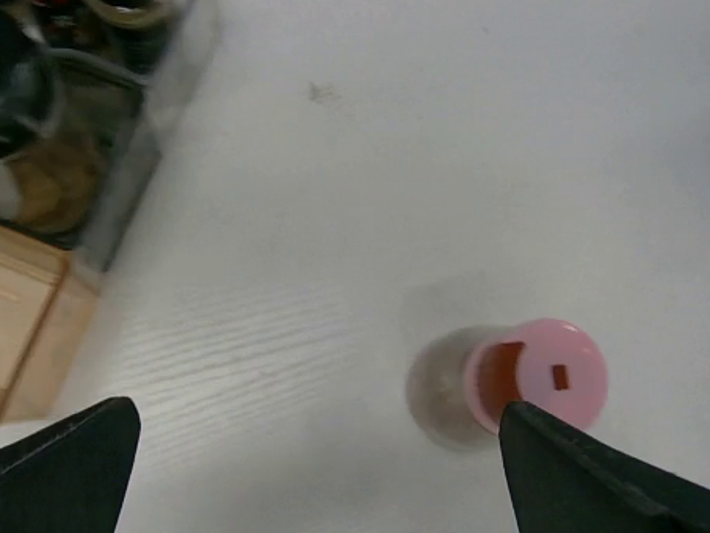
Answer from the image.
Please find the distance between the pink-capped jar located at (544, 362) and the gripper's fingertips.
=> 0.113 meters
